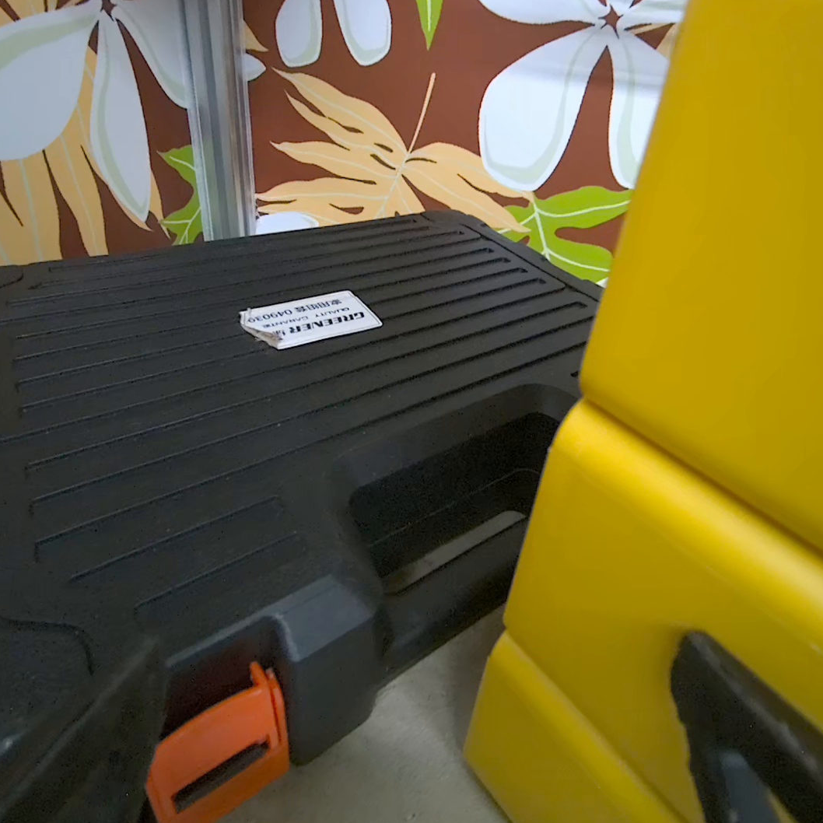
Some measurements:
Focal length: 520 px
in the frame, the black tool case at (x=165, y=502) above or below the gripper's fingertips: Above.
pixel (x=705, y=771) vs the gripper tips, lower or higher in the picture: Lower.
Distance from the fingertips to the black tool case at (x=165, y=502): 0.11 meters.
